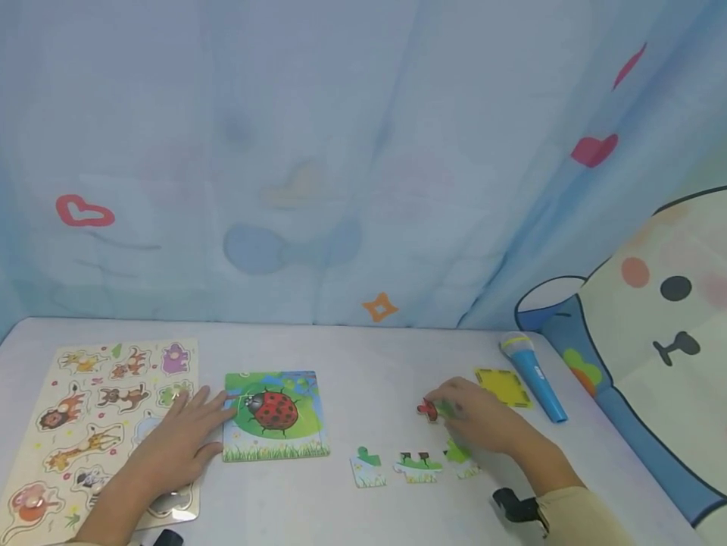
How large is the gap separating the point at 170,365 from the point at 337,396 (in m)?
0.275

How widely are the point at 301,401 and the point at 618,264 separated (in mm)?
589

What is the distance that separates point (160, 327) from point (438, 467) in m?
0.509

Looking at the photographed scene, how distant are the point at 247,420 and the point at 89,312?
1.166 feet

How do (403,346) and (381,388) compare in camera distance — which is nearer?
(381,388)

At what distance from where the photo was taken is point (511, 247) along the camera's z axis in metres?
0.664

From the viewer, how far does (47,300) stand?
52.9cm

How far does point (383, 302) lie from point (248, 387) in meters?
0.286

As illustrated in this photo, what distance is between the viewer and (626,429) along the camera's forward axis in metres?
0.681

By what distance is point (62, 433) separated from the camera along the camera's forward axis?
17.13 inches

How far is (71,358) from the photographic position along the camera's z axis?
0.517 meters

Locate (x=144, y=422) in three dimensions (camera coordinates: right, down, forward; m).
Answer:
(-0.306, 0.234, 0.479)

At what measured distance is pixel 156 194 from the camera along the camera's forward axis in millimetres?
438

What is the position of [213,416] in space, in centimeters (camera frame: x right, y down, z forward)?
(-20.9, 22.5, 49.4)

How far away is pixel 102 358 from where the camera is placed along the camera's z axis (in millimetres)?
531

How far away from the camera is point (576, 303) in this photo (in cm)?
78.6

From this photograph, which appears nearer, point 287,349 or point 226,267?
point 226,267

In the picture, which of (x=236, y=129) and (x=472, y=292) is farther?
(x=472, y=292)

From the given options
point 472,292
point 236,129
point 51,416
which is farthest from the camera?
point 472,292

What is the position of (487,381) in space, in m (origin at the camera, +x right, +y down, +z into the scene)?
(0.213, 0.212, 0.703)

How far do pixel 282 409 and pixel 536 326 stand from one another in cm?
56.4

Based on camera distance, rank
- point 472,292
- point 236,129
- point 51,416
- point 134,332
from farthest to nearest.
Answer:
point 472,292 > point 134,332 > point 51,416 > point 236,129

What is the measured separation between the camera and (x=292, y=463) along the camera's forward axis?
49.6cm
